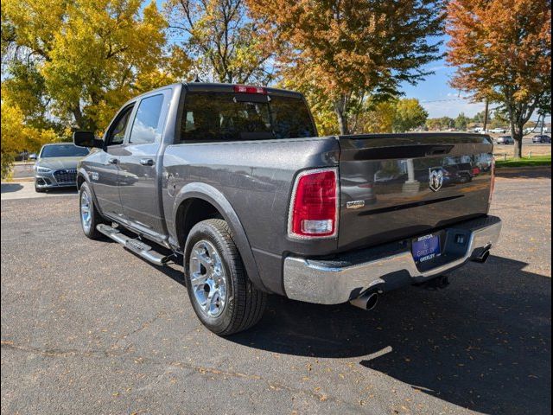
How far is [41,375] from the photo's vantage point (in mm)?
2543

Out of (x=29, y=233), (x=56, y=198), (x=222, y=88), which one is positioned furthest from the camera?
(x=56, y=198)

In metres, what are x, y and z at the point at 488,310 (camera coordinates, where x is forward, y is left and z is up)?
(3.51, -1.85, -0.90)

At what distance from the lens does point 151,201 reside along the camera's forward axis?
12.6ft

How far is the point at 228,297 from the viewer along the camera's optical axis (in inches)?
115

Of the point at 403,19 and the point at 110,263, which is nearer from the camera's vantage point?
the point at 110,263

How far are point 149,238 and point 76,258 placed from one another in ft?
4.96

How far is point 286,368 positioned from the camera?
8.81 feet

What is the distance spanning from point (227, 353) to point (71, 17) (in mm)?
20131

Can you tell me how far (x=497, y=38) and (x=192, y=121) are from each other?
15.8m

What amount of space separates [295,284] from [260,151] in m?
0.88

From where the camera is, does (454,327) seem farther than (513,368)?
Yes

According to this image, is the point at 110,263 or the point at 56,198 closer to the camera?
the point at 110,263

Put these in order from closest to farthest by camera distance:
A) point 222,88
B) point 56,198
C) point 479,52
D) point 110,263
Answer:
point 222,88 < point 110,263 < point 56,198 < point 479,52

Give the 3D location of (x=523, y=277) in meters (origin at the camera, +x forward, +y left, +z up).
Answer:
(4.33, -2.66, -0.76)

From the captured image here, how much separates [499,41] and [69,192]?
53.4 ft

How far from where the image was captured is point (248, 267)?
108 inches

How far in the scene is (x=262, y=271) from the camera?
8.64ft

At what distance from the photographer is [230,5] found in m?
22.3

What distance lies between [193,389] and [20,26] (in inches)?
850

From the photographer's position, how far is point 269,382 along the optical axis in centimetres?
253

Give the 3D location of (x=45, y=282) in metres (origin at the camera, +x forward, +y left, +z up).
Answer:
(4.20, 2.41, -0.78)

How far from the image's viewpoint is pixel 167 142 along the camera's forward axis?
3648 millimetres
